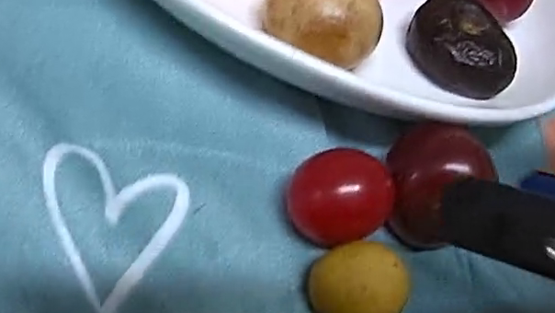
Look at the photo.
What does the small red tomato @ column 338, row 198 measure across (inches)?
1.2 in.

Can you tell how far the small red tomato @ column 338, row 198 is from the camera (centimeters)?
14.9 cm.

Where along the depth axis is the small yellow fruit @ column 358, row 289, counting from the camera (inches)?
5.5 in.

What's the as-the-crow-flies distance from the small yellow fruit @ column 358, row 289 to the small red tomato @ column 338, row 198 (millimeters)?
25 mm.

